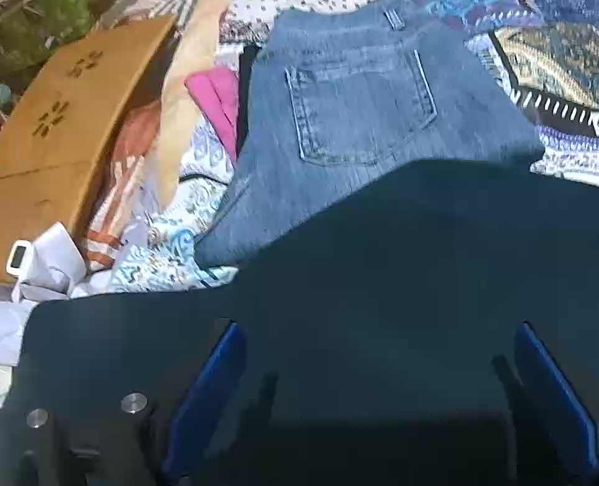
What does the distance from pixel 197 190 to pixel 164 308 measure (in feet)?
0.421

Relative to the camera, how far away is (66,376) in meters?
0.224

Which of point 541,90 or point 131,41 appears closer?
point 541,90

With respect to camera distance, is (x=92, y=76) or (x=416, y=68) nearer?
(x=416, y=68)

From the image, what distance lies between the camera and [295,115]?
30.3 cm

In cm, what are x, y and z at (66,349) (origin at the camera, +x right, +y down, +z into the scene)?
(-17.4, 7.8, 23.5)

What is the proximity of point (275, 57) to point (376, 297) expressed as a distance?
26.4 cm

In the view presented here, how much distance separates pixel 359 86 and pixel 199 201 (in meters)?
0.167

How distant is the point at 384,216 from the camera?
7.73 inches

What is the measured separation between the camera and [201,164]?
0.354m

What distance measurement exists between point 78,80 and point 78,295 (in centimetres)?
39.6

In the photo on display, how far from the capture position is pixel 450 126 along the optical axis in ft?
0.749

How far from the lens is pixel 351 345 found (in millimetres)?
162

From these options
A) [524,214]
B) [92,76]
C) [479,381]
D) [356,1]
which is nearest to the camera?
[479,381]

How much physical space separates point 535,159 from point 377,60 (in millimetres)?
181

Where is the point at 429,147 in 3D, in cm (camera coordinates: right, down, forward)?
(8.1, -6.1, 22.9)

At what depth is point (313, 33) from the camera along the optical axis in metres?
0.353

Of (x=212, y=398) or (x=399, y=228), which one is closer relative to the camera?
(x=212, y=398)

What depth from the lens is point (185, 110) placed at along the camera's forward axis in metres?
0.389

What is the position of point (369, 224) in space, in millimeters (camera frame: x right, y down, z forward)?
(36, -10, 198)

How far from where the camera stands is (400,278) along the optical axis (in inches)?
6.82

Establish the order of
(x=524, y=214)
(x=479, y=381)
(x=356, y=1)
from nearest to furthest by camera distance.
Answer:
(x=479, y=381) < (x=524, y=214) < (x=356, y=1)

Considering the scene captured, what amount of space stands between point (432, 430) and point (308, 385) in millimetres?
55
